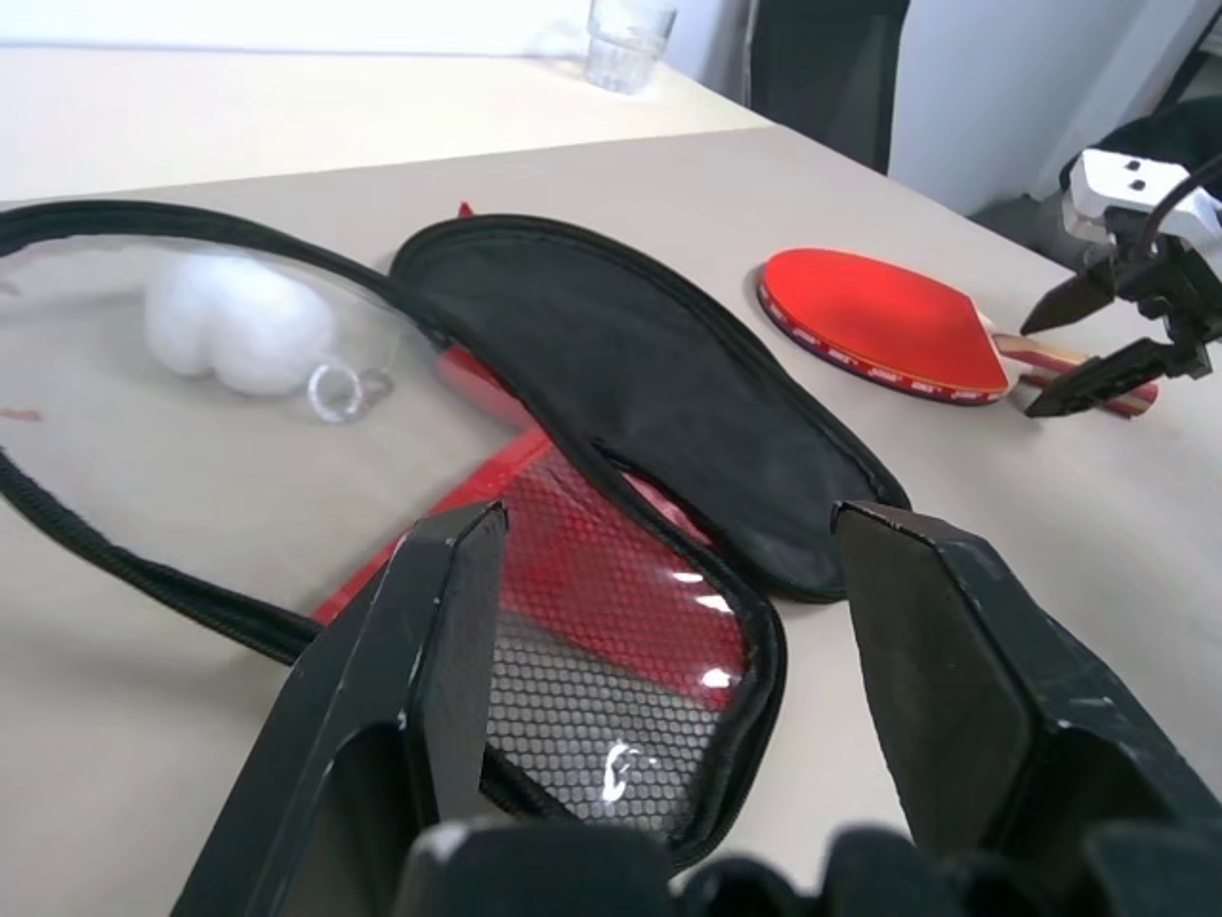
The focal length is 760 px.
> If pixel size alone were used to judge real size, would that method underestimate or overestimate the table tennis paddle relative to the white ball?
underestimate
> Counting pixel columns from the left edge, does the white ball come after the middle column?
no
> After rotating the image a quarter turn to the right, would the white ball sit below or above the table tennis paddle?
above
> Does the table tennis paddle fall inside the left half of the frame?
no
